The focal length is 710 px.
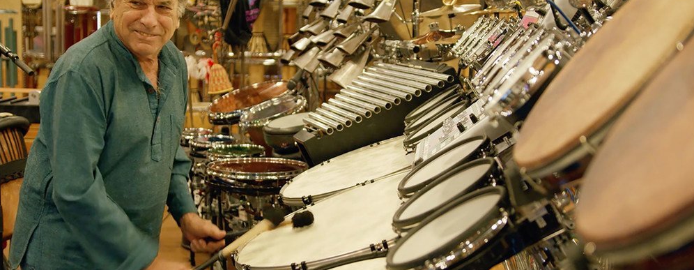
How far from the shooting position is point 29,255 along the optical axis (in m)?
2.02

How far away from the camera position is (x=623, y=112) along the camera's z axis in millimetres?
868

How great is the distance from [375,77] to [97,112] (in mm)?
2328

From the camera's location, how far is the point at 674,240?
0.64 m

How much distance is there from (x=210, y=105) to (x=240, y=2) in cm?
113

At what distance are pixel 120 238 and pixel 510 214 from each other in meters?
1.12

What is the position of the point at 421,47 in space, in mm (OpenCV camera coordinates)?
(444, -517, 4196)

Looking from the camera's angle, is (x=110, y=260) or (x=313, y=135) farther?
(x=313, y=135)

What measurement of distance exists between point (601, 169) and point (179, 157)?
74.2 inches

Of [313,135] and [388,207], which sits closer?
[388,207]

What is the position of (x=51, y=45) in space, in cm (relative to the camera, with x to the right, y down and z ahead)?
(-401, -121, 958)

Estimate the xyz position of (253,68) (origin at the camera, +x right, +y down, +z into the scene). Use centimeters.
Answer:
(-131, -94, 994)

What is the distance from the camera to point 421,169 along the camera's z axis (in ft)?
6.27

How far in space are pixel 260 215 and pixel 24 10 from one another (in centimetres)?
745

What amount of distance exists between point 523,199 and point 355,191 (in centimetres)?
145

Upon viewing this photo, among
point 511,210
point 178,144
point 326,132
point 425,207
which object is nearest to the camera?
point 511,210

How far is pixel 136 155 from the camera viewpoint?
6.62ft

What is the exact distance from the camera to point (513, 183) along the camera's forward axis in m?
1.11

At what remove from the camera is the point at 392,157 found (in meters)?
3.02

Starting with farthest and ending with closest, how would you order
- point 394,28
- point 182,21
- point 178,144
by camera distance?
point 182,21 → point 394,28 → point 178,144

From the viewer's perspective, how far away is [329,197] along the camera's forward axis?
260cm

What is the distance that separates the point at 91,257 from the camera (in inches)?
73.2
